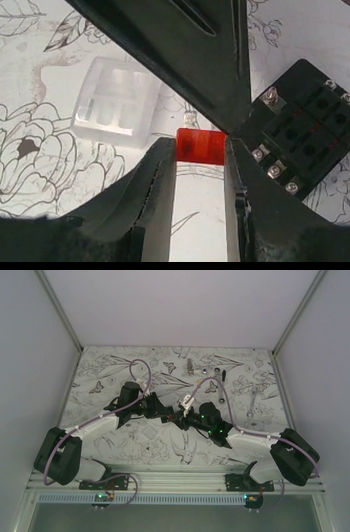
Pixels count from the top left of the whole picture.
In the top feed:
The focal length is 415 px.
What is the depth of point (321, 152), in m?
0.259
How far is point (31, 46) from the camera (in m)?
0.330
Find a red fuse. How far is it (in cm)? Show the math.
Pixel: (203, 147)
Opposite edges: (199, 164), (202, 131)
Apparent size = sqrt((202 - 199)^2 + (164 - 131)^2) = 33 px
Physical size ≈ 1.2 cm
Distance = focal length * physical size / apparent size = 415 * 1.2 / 33 = 15.1 cm
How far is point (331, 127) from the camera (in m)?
0.265
